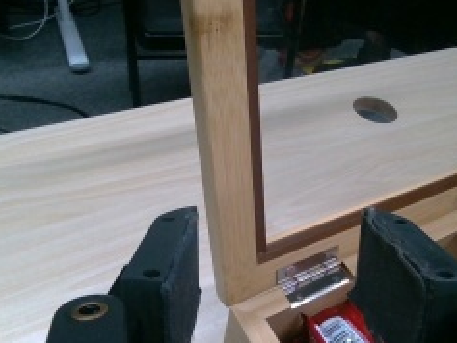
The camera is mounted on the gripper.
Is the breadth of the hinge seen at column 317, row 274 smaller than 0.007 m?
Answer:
No
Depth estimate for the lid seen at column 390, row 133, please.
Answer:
0.214 m
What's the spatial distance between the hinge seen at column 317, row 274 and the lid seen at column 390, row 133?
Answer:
0.081 m
